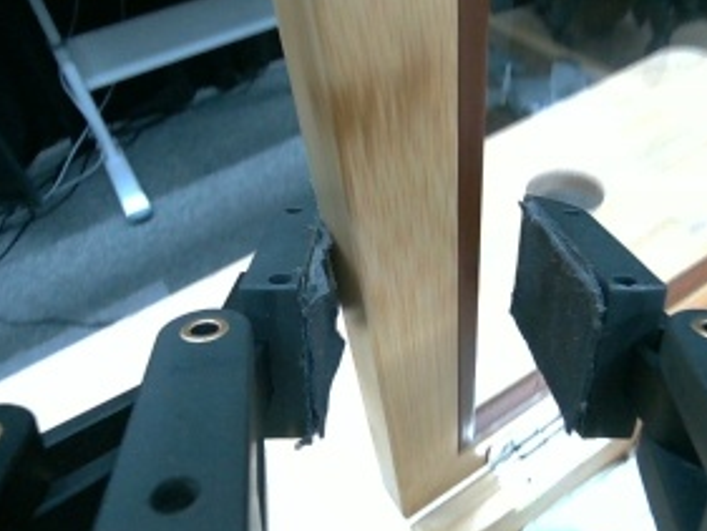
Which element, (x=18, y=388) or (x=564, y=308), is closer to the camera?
(x=564, y=308)

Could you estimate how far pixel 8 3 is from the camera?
1.544 metres

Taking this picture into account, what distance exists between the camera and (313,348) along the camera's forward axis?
0.086m

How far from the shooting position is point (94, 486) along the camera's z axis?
0.066 metres

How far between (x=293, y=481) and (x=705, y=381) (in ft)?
0.667

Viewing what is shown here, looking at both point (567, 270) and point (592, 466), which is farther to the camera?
point (592, 466)

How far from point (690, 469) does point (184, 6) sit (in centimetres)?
193.0

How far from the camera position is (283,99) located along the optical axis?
1986mm

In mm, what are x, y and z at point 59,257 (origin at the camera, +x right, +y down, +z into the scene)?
(-765, -20, 1475)

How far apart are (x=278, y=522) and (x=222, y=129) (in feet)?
5.890

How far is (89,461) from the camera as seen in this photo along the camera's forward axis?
2.76 inches

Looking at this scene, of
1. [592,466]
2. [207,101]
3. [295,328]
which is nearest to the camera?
[295,328]

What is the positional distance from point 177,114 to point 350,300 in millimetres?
2076

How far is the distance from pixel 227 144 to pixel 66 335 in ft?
2.627

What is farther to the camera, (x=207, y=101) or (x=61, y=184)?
(x=207, y=101)

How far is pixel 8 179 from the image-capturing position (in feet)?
4.537

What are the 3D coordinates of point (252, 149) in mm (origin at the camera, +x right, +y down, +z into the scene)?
(-317, -369, 1760)

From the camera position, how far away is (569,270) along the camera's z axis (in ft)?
0.269

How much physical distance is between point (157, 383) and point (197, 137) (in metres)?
1.915

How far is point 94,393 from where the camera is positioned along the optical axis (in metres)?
0.289

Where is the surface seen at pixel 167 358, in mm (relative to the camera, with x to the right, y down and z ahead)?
(-23, 11, 69)

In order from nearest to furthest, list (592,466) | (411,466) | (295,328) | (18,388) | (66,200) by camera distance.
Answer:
(295,328), (411,466), (592,466), (18,388), (66,200)

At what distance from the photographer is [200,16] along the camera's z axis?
68.39 inches
